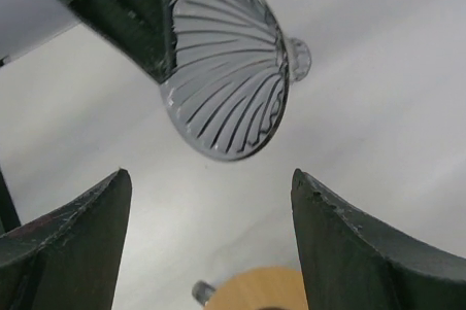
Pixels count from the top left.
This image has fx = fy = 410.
### How far should you strafe to line up with the round wooden collar @ (261, 300)? In cm, please.
3.4 cm right

### how far till the fingertips are even with the round wooden collar @ (261, 300)
In cm, please.
1.5 cm

